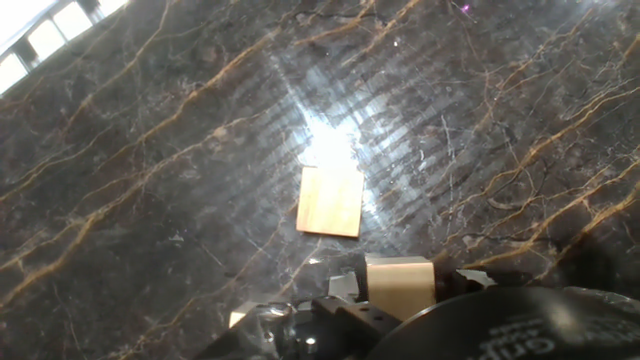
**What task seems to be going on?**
Handling wooden blocks

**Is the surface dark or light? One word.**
Dark

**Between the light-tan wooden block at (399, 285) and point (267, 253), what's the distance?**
Measured point to point, the light-tan wooden block at (399, 285) and point (267, 253) are 7.2 centimeters apart.

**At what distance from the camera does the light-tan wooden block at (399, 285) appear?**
The light-tan wooden block at (399, 285) appears at a camera distance of 20.5 centimeters.

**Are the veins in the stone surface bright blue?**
No, the veins are golden-brown.

